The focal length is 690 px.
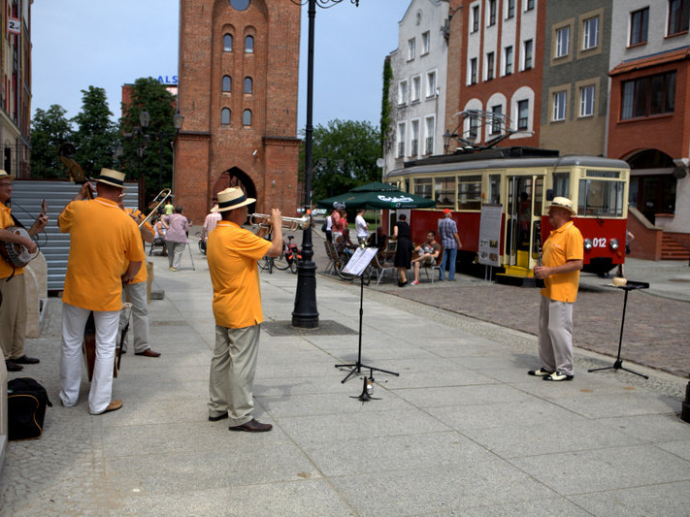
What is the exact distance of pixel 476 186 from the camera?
18.6 meters

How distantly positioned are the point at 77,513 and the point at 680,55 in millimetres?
26958

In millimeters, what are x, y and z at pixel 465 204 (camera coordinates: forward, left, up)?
(19219, -3361, 1519)

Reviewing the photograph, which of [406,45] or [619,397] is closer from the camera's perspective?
[619,397]

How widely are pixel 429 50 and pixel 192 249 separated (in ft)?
85.4

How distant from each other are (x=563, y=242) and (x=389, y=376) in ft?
7.51

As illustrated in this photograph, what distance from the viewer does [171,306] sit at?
1147cm

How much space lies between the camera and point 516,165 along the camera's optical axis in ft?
56.8

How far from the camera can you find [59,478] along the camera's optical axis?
415 centimetres

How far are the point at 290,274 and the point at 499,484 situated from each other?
48.4 ft

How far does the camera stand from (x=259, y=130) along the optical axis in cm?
4849

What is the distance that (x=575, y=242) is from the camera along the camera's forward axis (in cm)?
711

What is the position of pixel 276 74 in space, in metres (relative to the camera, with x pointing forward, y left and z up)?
(47.67, 4.80, 12.84)

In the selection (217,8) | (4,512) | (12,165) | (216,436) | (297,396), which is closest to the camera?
(4,512)

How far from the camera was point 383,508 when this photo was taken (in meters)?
3.94

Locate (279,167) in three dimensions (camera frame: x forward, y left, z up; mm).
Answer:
(48331, 4663, 6441)

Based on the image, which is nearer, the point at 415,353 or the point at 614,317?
the point at 415,353

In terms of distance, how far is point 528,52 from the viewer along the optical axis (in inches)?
1405

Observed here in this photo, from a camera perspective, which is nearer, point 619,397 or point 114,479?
point 114,479

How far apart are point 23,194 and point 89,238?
7.71 meters

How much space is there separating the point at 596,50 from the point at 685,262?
10.8 metres

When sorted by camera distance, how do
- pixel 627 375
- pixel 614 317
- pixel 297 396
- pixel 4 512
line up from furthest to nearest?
pixel 614 317 > pixel 627 375 > pixel 297 396 > pixel 4 512

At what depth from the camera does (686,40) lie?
2560cm
